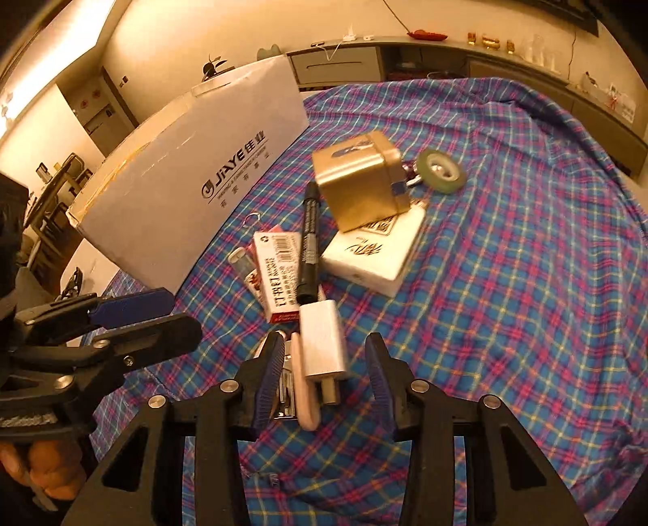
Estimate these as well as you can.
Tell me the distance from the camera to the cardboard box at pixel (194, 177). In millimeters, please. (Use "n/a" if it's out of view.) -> 183 millimeters
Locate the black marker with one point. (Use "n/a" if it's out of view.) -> (310, 238)
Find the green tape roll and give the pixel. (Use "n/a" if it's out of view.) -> (441, 170)
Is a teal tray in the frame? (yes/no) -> no
